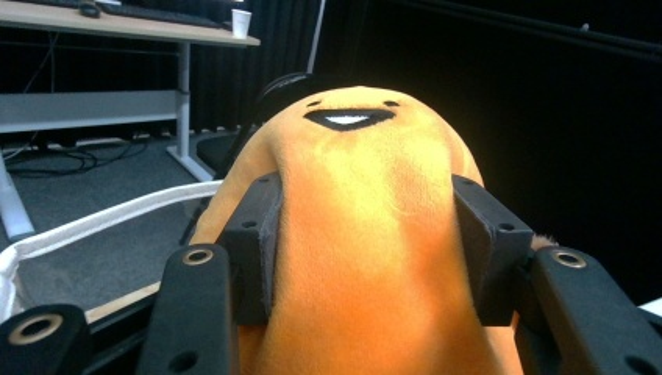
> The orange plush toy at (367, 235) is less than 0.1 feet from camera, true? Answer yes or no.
No
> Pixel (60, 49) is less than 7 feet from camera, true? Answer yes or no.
Yes
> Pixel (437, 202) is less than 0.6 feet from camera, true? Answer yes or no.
Yes
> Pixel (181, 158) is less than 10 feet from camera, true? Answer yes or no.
Yes
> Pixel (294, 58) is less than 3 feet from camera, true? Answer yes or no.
No
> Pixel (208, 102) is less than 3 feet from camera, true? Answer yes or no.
No
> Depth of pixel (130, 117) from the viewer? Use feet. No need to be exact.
About 5 feet
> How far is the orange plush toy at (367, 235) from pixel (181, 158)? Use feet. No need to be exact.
About 6 feet
